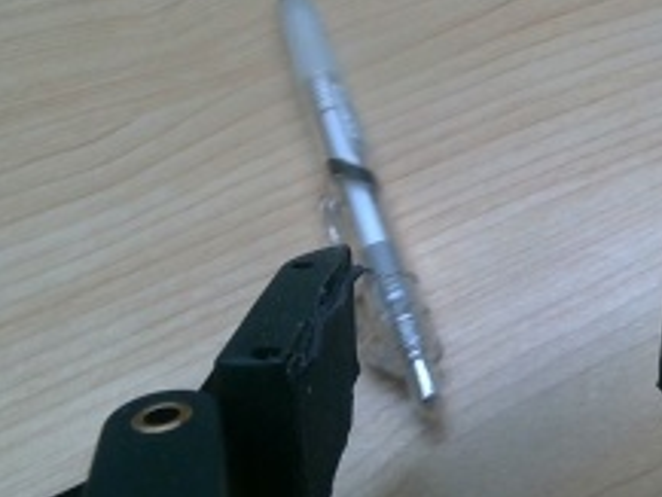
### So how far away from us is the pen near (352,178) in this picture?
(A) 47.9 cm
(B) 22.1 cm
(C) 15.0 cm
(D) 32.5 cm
C

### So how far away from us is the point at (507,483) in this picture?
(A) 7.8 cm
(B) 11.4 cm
B

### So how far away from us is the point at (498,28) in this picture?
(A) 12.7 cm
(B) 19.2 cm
B

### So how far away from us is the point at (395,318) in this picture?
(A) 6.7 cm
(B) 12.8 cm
B

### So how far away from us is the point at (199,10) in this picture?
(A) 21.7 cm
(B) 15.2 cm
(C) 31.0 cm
A

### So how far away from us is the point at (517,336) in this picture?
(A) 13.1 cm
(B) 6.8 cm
A

